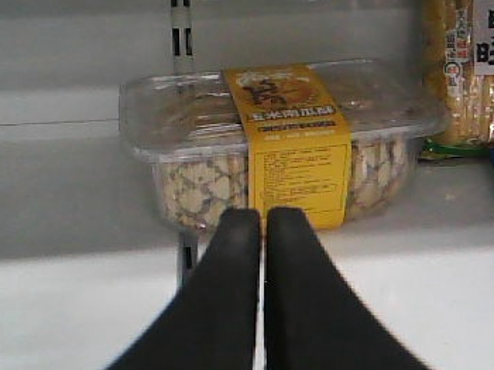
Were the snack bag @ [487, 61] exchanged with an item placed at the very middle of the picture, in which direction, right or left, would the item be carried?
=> right
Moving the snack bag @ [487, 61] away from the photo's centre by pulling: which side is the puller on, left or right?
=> right
